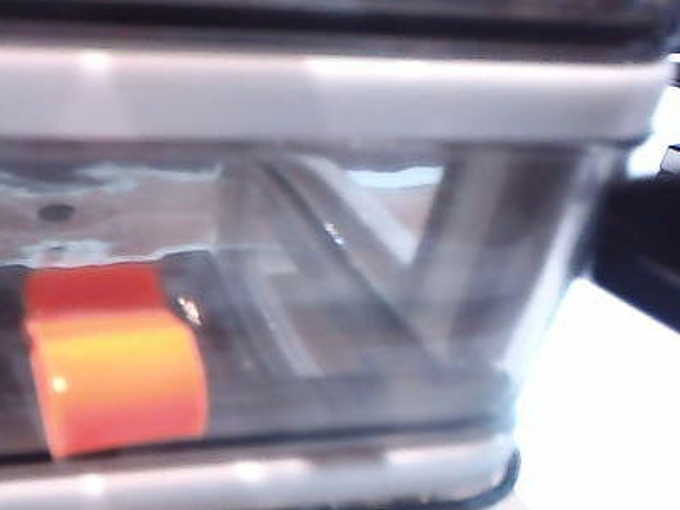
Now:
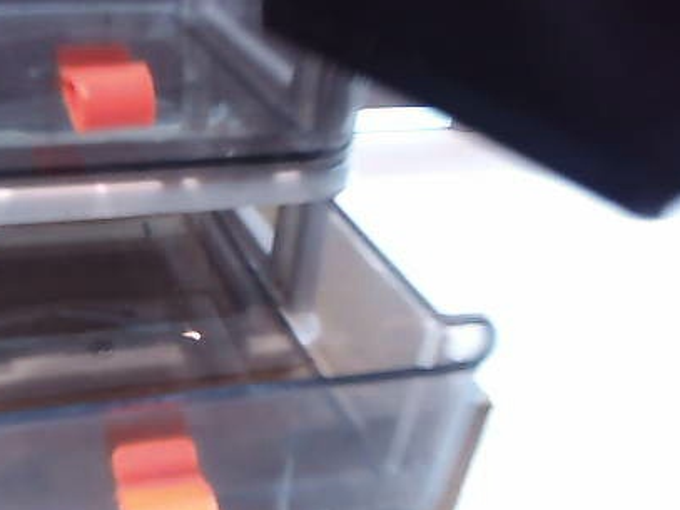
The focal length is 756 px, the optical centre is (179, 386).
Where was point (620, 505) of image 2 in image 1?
out of view
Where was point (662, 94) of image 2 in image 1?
moved
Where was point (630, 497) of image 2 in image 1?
out of view
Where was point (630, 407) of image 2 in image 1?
out of view
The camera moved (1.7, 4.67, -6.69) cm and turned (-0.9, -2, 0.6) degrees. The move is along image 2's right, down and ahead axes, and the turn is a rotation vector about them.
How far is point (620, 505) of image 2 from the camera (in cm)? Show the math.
In image 1: out of view, so can't triangulate
Estimated depth ≈ 31.7 cm
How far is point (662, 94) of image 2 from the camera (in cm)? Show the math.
In image 1: it moved, so can't triangulate
Estimated depth ≈ 10.2 cm
